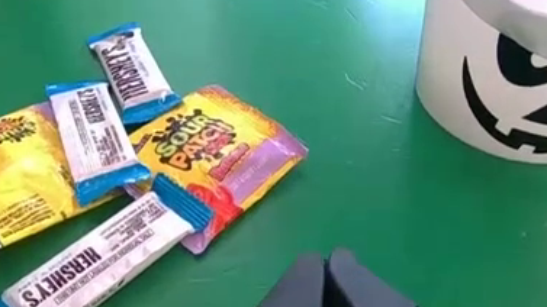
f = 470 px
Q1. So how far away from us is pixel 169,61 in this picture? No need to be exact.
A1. About 295 mm from the camera.

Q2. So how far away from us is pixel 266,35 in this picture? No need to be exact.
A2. About 318 mm from the camera.

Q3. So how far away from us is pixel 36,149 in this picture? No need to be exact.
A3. About 226 mm from the camera.

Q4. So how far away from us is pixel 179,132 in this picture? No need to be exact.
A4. About 237 mm from the camera.

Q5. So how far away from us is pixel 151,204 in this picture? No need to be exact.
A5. About 205 mm from the camera.

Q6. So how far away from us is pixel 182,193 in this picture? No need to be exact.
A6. About 209 mm from the camera.

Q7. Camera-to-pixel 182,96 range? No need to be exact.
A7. It's roughly 272 mm from the lens.

